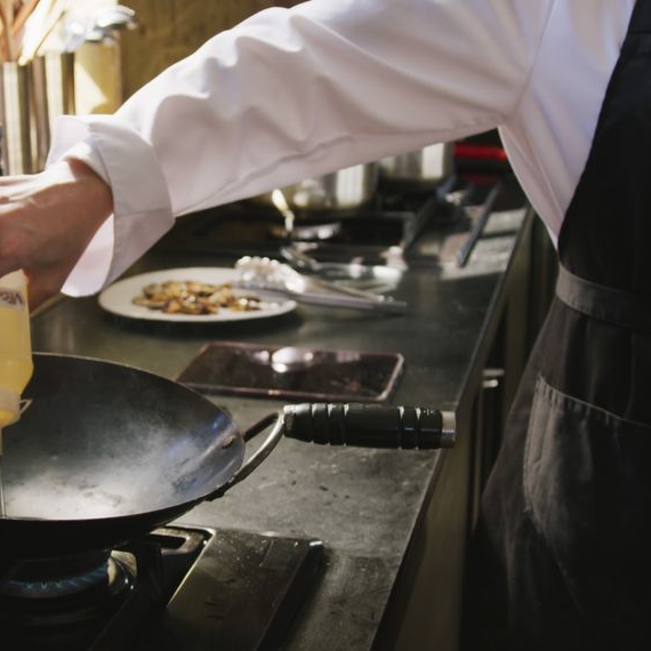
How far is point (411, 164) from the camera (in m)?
2.670
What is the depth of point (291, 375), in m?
1.595
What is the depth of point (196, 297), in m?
1.898
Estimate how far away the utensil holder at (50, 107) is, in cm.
187.6
